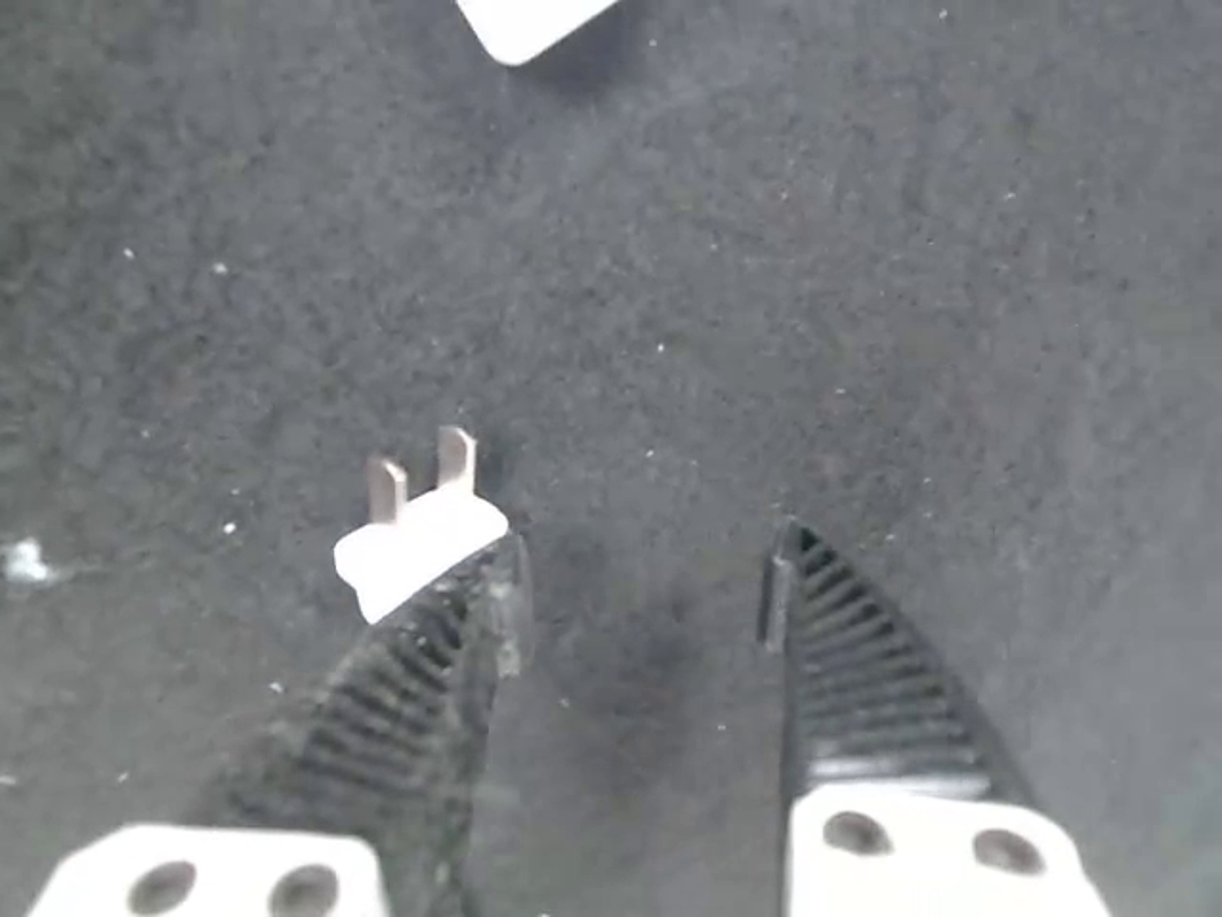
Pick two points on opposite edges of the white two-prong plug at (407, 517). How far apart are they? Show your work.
Real size ≈ 2.5 cm
Opposite edges: (336, 565), (475, 473)
Size in pixels = sqrt((475 - 336)^2 + (565 - 473)^2) = 167 px
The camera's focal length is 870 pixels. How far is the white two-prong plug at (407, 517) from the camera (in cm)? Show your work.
Distance from the camera = focal length * real size / size in pixels = 870 * 2.5 / 167 = 13.0 cm
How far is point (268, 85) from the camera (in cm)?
11.4
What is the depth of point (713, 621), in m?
0.155
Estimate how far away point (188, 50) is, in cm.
11.1
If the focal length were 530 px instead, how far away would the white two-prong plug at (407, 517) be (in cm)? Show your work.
Distance from the camera = focal length * real size / size in pixels = 530 * 2.5 / 167 = 7.9 cm
